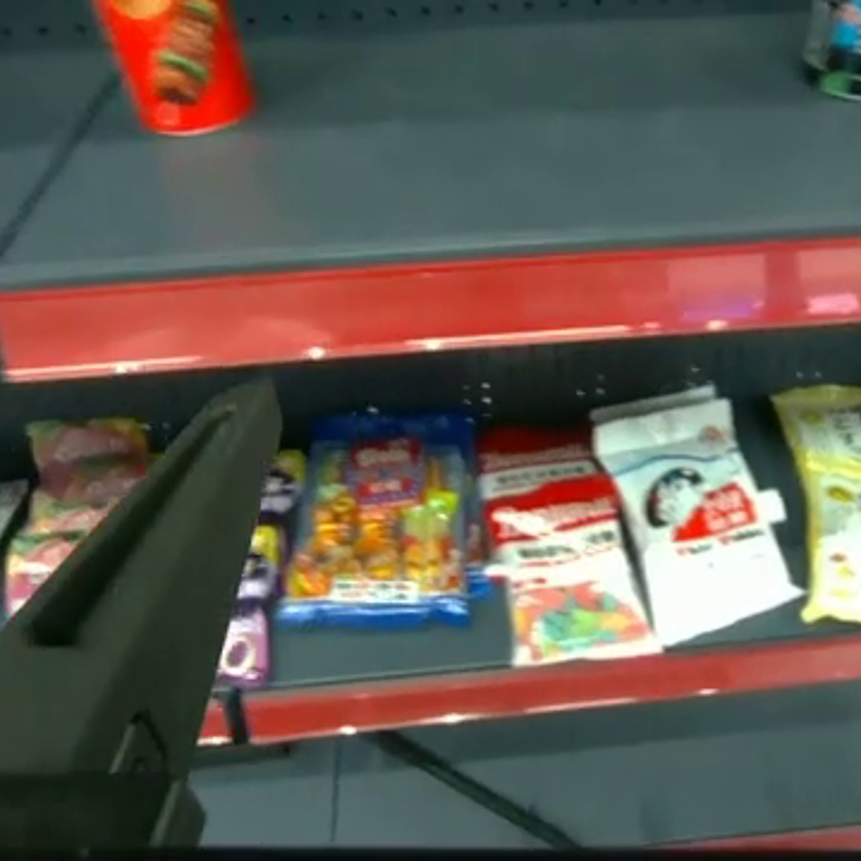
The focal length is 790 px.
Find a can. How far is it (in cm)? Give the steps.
Location: (197, 87)
Edges: (122, 74), (235, 43)
Apparent size = √((235 − 122)² + (74 − 43)²) = 117 px
Actual size ≈ 6.5 cm
Depth = focal length × actual size / apparent size = 790 × 6.5 / 117 = 43.9 cm
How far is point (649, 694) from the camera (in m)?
0.67
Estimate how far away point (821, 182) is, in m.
0.39
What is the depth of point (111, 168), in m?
0.42
